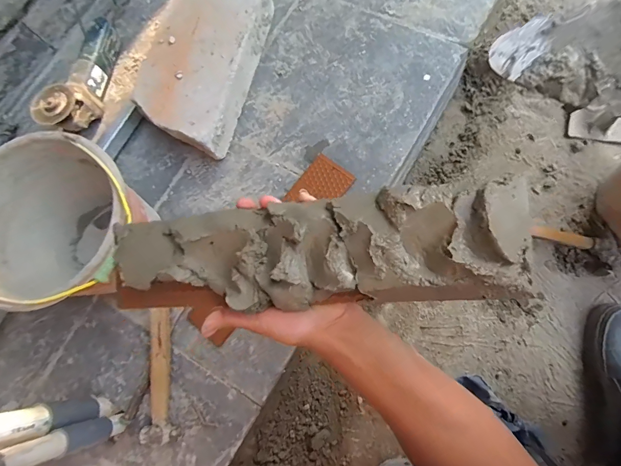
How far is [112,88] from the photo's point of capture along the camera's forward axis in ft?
2.856

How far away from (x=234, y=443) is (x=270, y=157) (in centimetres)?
53.8

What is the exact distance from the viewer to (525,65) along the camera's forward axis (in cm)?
27.3

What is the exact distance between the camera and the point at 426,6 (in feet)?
2.523

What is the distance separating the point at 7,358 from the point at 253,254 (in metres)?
0.730

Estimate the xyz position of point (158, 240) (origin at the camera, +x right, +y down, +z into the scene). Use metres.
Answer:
(-0.146, 0.008, 0.347)

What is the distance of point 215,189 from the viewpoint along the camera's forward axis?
0.738m

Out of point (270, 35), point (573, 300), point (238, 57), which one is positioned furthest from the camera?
point (270, 35)

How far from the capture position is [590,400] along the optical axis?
1.828 ft

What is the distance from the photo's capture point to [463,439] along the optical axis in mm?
283

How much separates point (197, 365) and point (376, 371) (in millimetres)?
448

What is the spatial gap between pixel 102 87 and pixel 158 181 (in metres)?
0.279

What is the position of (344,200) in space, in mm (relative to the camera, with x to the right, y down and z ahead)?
(28, -26, 283)

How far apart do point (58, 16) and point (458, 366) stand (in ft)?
3.936

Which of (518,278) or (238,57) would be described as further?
(238,57)

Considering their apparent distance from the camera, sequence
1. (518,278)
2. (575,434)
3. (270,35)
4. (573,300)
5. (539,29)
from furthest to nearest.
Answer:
(270,35) > (573,300) > (575,434) > (539,29) > (518,278)

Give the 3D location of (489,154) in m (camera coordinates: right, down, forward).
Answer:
(0.386, -0.168, 0.730)

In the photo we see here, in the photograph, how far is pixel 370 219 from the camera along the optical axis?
267 millimetres

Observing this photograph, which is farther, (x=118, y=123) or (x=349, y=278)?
(x=118, y=123)

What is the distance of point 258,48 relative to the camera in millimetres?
782

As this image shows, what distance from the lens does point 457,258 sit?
9.37 inches

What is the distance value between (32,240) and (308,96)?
0.597 meters
